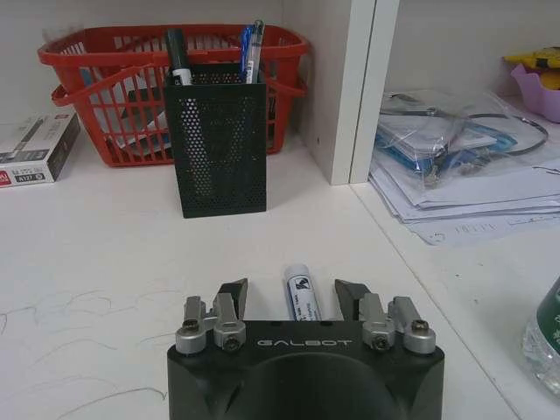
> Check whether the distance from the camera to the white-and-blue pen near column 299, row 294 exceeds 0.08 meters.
yes
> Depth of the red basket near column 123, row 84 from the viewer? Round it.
0.30 meters
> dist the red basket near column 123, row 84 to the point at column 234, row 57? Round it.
0.10 meters
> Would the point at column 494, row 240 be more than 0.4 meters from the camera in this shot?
no
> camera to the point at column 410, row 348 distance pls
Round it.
0.12 meters
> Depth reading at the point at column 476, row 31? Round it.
0.53 meters
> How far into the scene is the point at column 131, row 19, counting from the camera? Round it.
0.43 meters
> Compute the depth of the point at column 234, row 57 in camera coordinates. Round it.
0.30 meters
